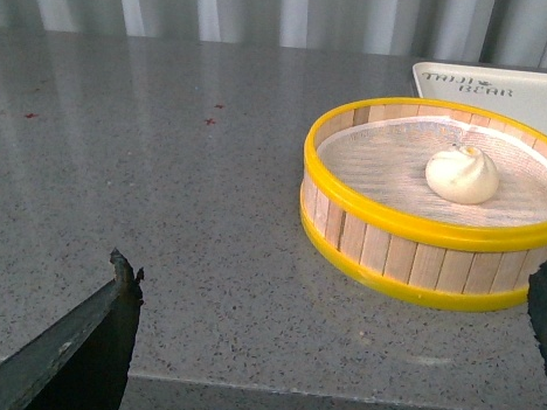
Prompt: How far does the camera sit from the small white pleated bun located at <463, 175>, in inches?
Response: 14.3

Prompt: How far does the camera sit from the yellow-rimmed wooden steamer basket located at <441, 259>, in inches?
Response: 11.7

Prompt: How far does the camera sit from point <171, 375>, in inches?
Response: 10.7

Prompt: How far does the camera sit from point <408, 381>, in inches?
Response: 10.6

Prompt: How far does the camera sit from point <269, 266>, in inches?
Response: 13.7

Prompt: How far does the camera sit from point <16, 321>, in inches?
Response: 11.8

